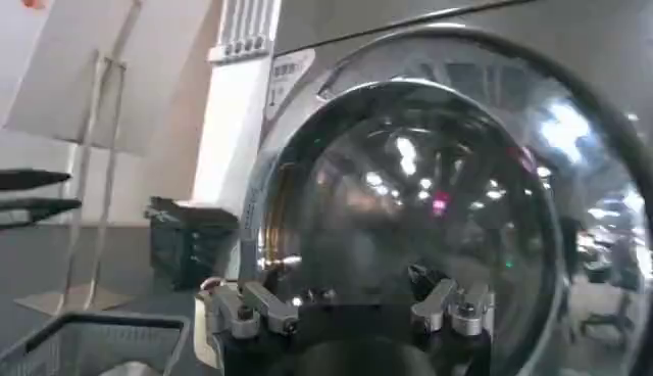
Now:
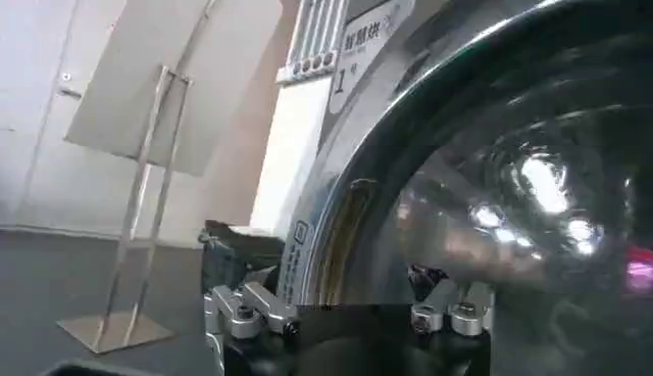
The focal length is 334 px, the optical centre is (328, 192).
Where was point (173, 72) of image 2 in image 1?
[110, 57]
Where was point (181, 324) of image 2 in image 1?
[137, 292]
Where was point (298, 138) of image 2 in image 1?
[234, 116]
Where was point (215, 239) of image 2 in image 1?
[163, 214]
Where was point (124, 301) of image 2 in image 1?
[77, 278]
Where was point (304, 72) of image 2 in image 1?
[236, 53]
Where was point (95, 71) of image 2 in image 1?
[31, 58]
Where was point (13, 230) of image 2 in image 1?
out of view
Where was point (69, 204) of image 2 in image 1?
out of view
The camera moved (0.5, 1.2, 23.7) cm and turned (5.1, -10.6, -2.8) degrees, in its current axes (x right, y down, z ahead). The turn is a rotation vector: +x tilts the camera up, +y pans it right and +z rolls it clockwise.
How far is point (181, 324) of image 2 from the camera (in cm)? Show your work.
Same point in image 1: (137, 292)
Lens distortion: small
Without the rotation = (137, 292) rotated by (-5.1, 10.6, 2.8) degrees = (203, 308)
Parallax in x = 203 - 181 = 22 px
Pixels from centre = 203 - 328 = -125 px
Depth = (focal length * move right - pixels from centre * move ahead) / parallax = (334 * 0.5 - (-125) * 23.7) / 22 = (167 - (-2962.5)) / 22 = 3129.5 / 22 = 142.2 cm
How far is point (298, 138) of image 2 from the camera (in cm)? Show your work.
Same point in image 1: (234, 116)
Lens distortion: small
Without the rotation = (234, 116) rotated by (-5.1, 10.6, 2.8) degrees = (302, 146)
Parallax in y = 146 - 138 = 8 px, too small to triangulate
Depth by eye: about 199.6 cm
